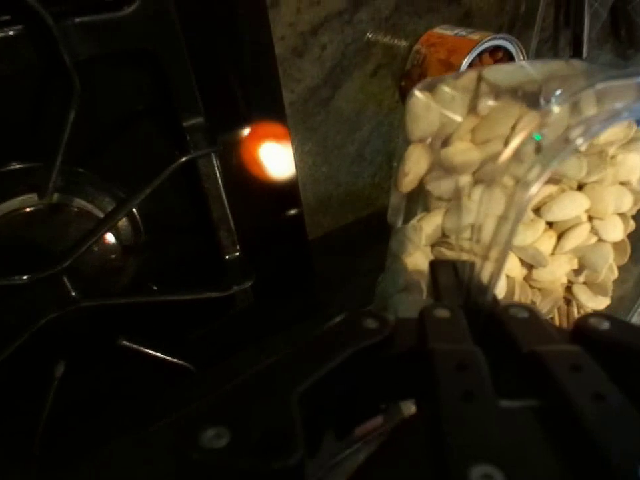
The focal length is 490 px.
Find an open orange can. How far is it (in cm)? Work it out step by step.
Pixel: (439, 57)
Edge pixels: (404, 69), (506, 34)
Span in pixels = √((506 - 404)² + (69 - 34)²) = 108 px
Actual span ≈ 8.6 cm
Distance = focal length × actual span / span in pixels = 490 × 8.6 / 108 = 39.0 cm
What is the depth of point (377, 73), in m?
0.403
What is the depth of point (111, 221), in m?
0.268
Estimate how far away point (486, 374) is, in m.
0.095
